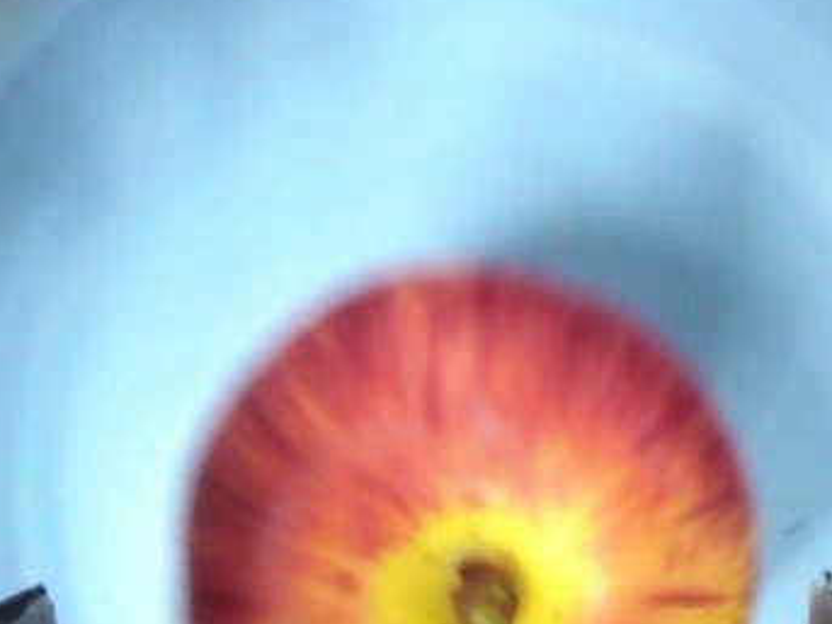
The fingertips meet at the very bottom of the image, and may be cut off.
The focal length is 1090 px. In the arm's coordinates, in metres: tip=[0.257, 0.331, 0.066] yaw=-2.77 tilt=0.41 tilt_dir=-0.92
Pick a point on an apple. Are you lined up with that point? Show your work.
Apple: pixel (474, 569)
Going straight down, the gripper lands at: (445, 618)
Gap right in the image ≈ 0.004 m
Gap up in the image ≈ 0.008 m
Image right, in the arm's axes = (cos(yaw), sin(yaw)) = (cos(-2.77), sin(-2.77)) = (-0.932, -0.363)
Image up, in the arm's axes = (-sin(yaw), cos(yaw)) = (0.363, -0.932)
Move = gap right × image right + gap up × image up = 0.004 × (-0.932, -0.363) + 0.008 × (0.363, -0.932) = (-0.001, -0.009) m
New position = tip + move = (0.257, 0.331) + (-0.001, -0.009) = (0.256, 0.322) m
Distance to move = √((-0.001)² + (-0.009)²) = 0.009 m
Lined up (within 0.02 m)? 0.009 < 0.02, so yes
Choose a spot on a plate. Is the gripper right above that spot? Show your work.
Plate: pixel (90, 146)
Going straight down, the gripper lands at: (445, 618)
Gap right in the image ≈ -0.069 m
Gap up in the image ≈ 0.071 m
Image right, in the arm's axes = (cos(yaw), sin(yaw)) = (cos(-2.77), sin(-2.77)) = (-0.932, -0.363)
Image up, in the arm's axes = (-sin(yaw), cos(yaw)) = (0.363, -0.932)
Move = gap right × image right + gap up × image up = -0.069 × (-0.932, -0.363) + 0.071 × (0.363, -0.932) = (0.090, -0.041) m
New position = tip + move = (0.257, 0.331) + (0.090, -0.041) = (0.347, 0.290) m
Distance to move = √(0.090² + (-0.041)²) = 0.099 m
Lined up (within 0.02 m)? 0.099 ≥ 0.02, so no
